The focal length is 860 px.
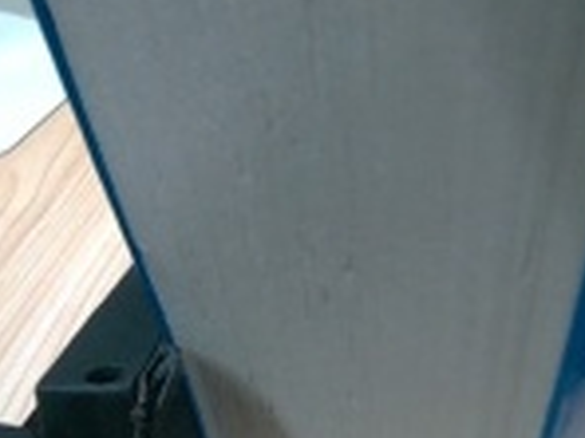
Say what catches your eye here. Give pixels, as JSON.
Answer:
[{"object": "book", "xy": [397, 203]}]

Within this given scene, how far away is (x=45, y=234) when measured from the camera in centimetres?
29.6

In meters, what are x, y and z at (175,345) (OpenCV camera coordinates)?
(-0.011, 0.013, 0.086)

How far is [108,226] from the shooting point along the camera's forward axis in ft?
0.969

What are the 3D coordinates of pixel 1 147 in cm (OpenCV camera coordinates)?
(-10.4, -2.5, 33.4)

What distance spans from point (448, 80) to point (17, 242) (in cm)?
26.2

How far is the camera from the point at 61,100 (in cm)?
35.3

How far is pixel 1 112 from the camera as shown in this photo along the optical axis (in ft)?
1.152

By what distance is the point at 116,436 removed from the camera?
0.256 feet

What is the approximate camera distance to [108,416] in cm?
7.8

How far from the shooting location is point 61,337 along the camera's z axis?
0.261m

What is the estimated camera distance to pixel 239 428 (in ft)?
0.299

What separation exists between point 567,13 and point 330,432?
0.060 metres
